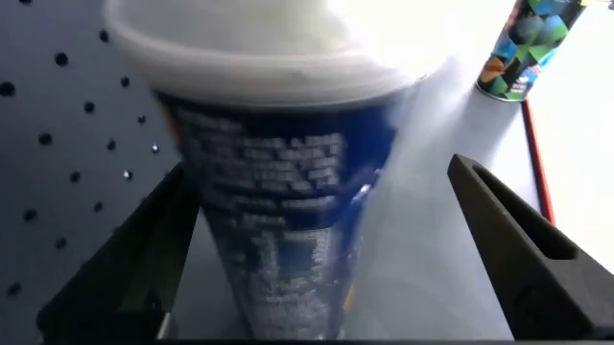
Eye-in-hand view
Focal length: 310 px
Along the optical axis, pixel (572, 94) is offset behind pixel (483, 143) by 8.8 cm.
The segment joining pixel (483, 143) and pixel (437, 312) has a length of 20.7 cm.
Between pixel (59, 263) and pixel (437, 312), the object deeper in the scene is pixel (437, 312).
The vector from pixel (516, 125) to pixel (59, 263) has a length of 44.0 cm.
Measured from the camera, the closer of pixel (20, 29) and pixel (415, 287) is pixel (20, 29).
